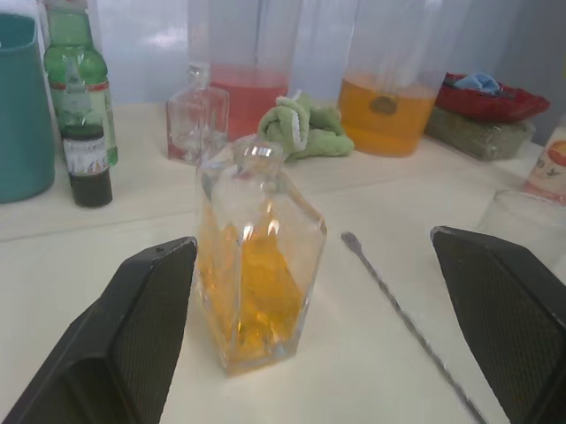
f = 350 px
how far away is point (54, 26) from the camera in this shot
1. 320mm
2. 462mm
1.
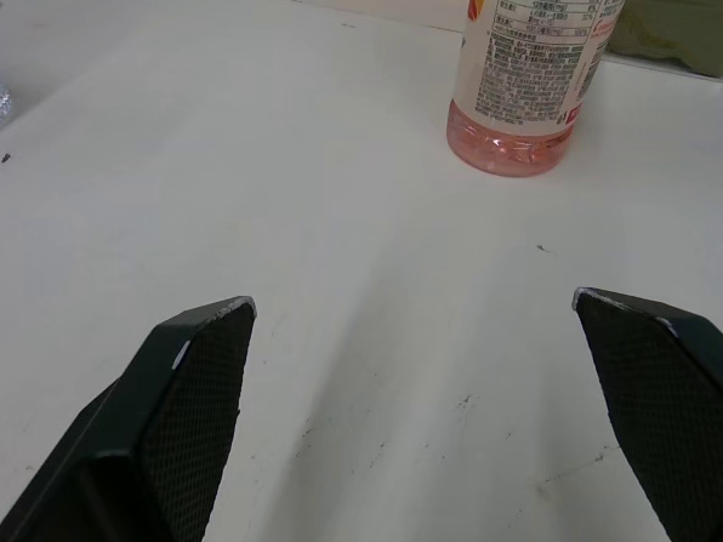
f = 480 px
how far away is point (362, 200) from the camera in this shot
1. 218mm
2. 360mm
1.
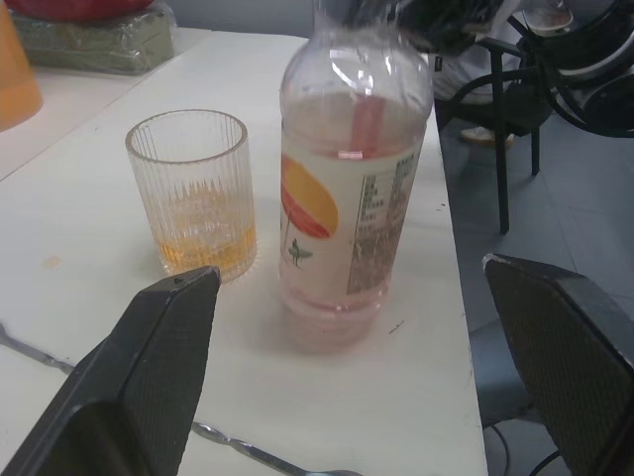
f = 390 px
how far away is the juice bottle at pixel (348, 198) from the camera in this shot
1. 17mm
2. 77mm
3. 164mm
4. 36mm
3.
